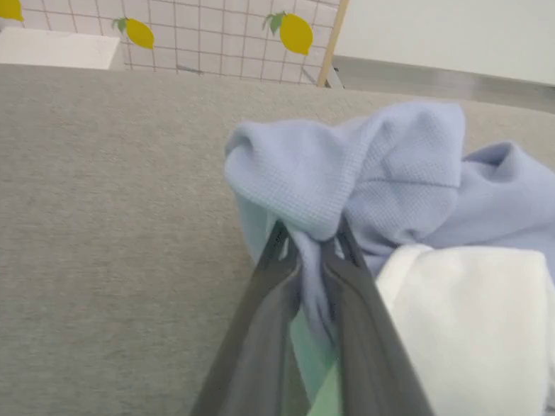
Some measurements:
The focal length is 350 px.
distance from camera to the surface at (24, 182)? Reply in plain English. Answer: Approximately 20.3 cm.
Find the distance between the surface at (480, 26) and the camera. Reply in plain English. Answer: Roughly 92.0 cm from the viewpoint.
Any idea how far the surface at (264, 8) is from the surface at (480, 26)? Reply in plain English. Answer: It comes to 65.7 cm.
